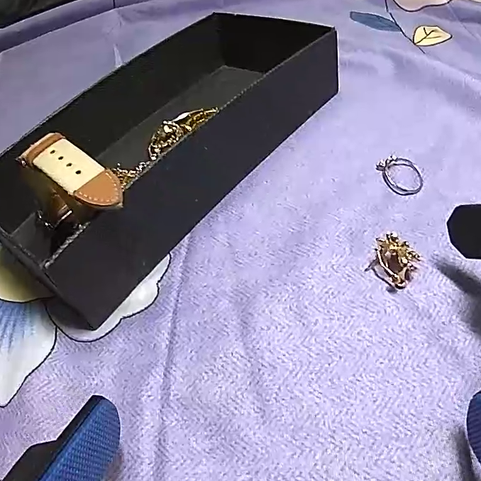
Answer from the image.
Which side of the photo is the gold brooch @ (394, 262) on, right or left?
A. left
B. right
B
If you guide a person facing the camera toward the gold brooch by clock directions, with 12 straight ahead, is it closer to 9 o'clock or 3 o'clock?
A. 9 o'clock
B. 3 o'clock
A
